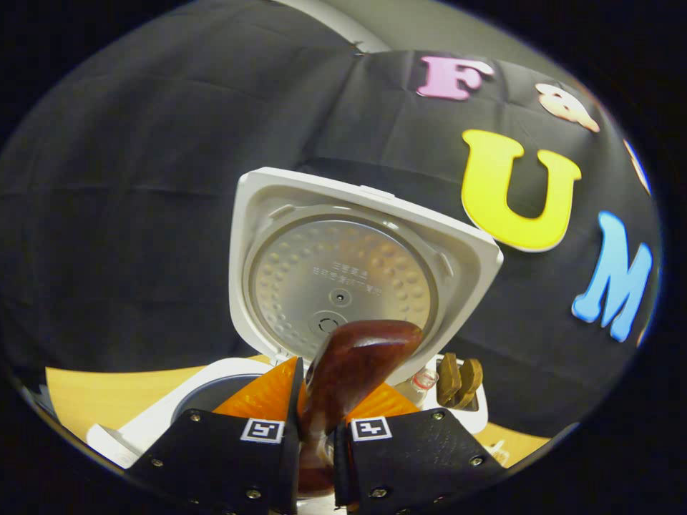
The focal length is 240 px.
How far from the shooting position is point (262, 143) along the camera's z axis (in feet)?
2.328

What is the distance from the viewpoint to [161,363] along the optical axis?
2.249ft

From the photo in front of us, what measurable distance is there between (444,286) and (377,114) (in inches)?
27.28

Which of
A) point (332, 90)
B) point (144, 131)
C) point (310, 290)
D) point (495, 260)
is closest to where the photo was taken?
point (495, 260)

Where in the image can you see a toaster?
[476, 418]

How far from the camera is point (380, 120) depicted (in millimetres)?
599

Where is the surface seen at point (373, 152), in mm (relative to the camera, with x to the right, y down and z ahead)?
(96, -351, 617)

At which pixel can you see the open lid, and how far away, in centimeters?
(349, 272), 19.1 centimeters

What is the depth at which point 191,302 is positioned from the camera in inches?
29.90

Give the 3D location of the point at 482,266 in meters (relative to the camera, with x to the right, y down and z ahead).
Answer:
(0.111, 0.007, 0.159)

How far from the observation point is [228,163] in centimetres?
67.7

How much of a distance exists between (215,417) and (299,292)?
0.156 meters

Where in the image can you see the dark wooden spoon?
(356, 357)

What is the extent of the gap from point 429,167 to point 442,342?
50.9cm

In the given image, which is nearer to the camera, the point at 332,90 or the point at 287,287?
the point at 287,287

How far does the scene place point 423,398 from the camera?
22.5 cm

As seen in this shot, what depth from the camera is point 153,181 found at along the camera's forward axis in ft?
1.737

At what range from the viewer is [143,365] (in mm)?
582

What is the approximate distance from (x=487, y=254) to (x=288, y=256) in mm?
165

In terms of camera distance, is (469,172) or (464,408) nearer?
(464,408)
